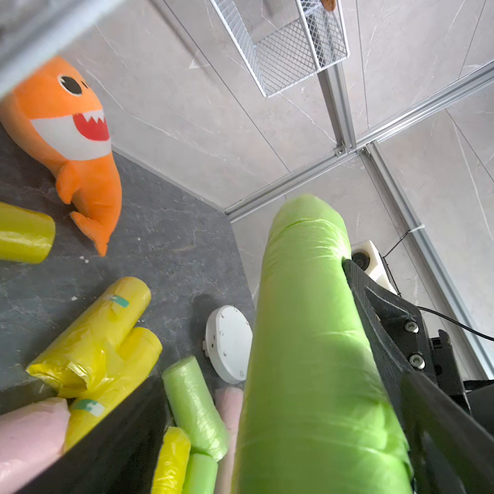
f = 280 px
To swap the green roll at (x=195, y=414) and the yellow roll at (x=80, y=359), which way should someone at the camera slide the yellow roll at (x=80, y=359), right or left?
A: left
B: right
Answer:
B
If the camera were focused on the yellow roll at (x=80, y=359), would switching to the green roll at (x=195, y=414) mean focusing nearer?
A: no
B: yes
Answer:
A
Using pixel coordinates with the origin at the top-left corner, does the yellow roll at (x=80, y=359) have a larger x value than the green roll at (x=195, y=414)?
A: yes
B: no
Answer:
B
